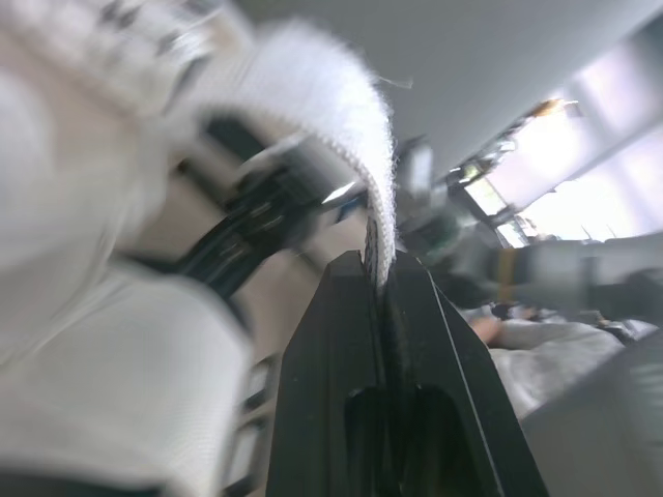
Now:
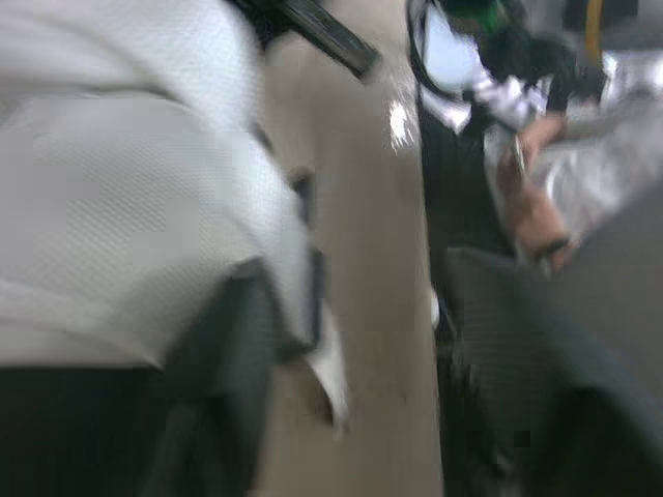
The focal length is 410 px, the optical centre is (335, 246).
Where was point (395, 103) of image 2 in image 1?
hidden
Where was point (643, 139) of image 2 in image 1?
[565, 358]
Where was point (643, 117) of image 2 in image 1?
[565, 338]
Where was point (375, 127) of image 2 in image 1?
hidden
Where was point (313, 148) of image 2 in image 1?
[281, 329]
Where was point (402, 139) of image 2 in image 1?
hidden
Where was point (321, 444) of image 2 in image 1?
out of view
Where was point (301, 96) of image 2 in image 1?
[281, 285]
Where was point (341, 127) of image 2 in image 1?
hidden
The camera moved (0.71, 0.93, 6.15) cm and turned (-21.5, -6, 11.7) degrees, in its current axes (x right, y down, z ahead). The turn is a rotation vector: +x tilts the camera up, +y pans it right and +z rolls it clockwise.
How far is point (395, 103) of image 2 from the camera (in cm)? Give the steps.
In image 1: hidden, so can't triangulate
Estimated depth ≈ 34.1 cm
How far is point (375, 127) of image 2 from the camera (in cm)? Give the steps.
In image 1: hidden, so can't triangulate
Estimated depth ≈ 30.2 cm
